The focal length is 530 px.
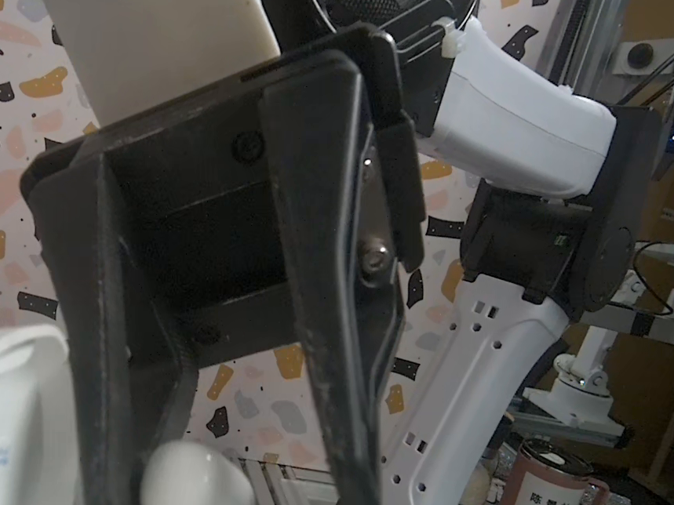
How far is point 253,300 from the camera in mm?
146

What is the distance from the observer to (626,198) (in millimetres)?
419

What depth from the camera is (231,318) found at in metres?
0.15

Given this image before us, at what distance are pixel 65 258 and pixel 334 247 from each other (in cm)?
5.4

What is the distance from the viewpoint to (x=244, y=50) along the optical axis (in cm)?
13.0

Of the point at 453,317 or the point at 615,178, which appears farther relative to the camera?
the point at 453,317

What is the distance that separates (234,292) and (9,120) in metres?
0.56

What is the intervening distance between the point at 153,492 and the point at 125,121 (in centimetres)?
9.0

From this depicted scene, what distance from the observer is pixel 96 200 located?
10.7cm

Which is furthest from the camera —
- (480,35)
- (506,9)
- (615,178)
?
(506,9)

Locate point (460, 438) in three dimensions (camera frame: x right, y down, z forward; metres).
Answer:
(0.082, 0.128, 0.412)

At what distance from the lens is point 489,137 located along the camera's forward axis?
32.6 cm

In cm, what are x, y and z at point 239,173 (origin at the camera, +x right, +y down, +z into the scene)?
(-2.4, -1.8, 12.8)

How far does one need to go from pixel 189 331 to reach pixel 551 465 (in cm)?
73.4

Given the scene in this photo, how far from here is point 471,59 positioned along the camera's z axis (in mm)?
297

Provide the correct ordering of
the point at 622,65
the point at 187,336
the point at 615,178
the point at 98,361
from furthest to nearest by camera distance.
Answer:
the point at 622,65
the point at 615,178
the point at 187,336
the point at 98,361

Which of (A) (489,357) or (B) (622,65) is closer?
(A) (489,357)

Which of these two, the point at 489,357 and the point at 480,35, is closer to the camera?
the point at 480,35

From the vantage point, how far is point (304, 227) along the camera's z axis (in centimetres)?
9.6

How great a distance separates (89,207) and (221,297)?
0.05 meters

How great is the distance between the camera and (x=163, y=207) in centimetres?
12.9

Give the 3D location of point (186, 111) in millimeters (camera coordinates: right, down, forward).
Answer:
(-35, -30, 120)

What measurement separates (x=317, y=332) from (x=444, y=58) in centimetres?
21.4
